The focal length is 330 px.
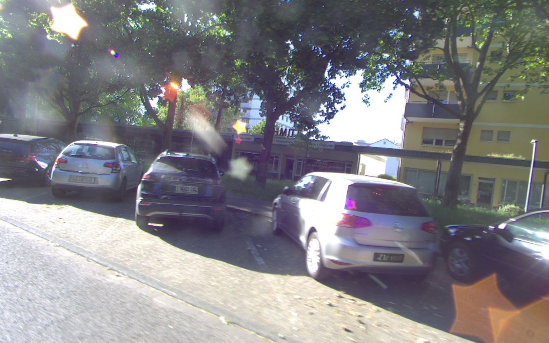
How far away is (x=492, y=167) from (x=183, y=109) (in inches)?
1915

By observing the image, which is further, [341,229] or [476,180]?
[476,180]

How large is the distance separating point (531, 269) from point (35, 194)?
35.5ft

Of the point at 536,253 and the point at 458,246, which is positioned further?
the point at 458,246

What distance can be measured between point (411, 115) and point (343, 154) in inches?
229

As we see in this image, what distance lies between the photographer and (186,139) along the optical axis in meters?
36.0

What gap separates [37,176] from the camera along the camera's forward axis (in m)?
9.72

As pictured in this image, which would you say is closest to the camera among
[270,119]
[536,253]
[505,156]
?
[536,253]

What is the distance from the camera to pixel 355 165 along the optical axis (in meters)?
26.7

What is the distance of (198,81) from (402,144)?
66.3 feet

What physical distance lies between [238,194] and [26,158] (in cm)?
658

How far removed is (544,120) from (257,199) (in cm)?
2198

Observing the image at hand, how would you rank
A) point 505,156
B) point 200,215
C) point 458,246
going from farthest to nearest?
point 505,156, point 200,215, point 458,246

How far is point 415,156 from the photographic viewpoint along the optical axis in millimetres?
22704

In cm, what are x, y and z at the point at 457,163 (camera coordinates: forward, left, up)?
(1666, -918, 36)

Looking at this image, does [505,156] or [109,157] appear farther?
[505,156]

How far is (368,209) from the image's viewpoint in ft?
14.0

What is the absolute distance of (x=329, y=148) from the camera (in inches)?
1013

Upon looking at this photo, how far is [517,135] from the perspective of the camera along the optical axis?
75.8 feet

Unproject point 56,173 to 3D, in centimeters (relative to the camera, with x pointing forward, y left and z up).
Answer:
(837, 540, -5)

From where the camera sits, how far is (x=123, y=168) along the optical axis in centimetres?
916

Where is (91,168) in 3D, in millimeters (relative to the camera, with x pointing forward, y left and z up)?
(8547, 4627, 66)

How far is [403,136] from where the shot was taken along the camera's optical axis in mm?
26822
